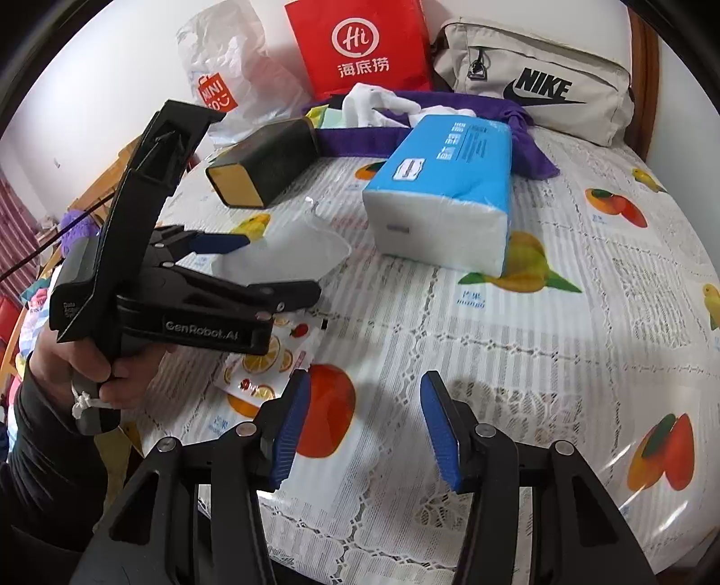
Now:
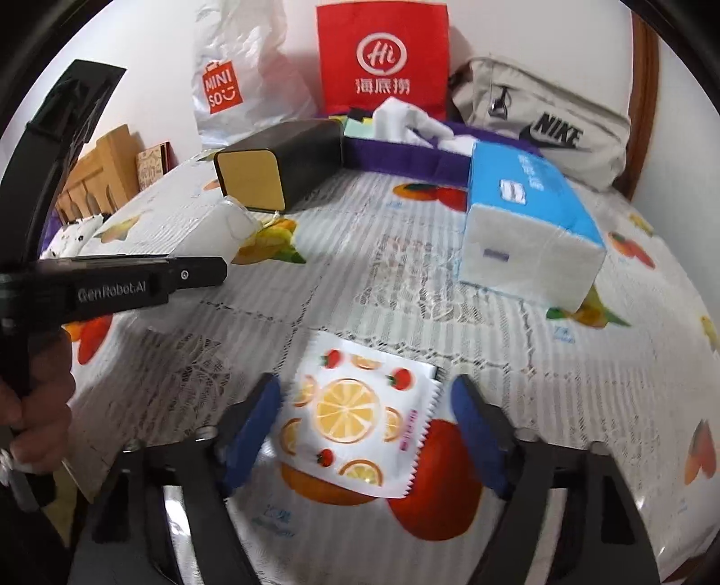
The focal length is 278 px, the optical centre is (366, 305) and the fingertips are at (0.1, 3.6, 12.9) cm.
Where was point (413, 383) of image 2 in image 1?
[307, 333]
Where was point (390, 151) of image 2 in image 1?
[355, 136]
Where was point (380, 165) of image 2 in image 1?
[350, 150]
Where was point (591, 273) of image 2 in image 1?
[496, 237]
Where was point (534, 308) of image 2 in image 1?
[450, 273]
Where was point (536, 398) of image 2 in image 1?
[422, 357]
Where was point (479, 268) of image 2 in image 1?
[390, 242]
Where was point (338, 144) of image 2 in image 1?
[310, 138]
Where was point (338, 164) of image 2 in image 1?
[314, 155]
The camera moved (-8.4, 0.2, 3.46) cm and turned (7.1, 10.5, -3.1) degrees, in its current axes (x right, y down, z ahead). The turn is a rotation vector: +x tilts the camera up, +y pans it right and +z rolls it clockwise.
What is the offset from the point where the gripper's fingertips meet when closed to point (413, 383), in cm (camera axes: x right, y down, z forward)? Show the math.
In image 1: (307, 333)
Lens distortion: small
Corrected for the turn = (307, 333) rotated by (-7.1, -10.5, 3.1) degrees = (246, 366)
Parallax in x = 246 − 413 = -167 px
Pixels from centre = 246 − 366 = -120 px
Depth = (focal length × move right − pixels from centre × move ahead) / parallax = (278 × (-8.4) − (-120) × 3.46) / (-167) = (-2335.2 − (-415.2)) / (-167) = -1920 / (-167) = 11.5 cm
Right of the camera = (x − centre x) × depth / focal length = (413 − 366) × 11.5 / 278 = 1.9 cm
Down from the camera = (y − centre y) × depth / focal length = (383 − 305) × 11.5 / 278 = 3.2 cm
From the fingertips = (right, down, depth) − fingertips = (1.9, 3.2, 11.5) − (0.1, 3.6, 12.9) = (1.8, -0.4, -1.4) cm
Between the fingers? yes
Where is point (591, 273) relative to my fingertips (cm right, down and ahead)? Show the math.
In image 1: (496, 237)
Lens distortion: too large to triangulate
Depth by eye ≈ 12.3 cm
Right of the camera ≈ 13.3 cm
Down from the camera ≈ -1.9 cm
From the fingertips = (right, down, depth) − fingertips = (13.3, -1.9, 12.3) − (0.1, 3.6, 12.9) = (13.2, -5.5, -0.6) cm
Between the fingers? no
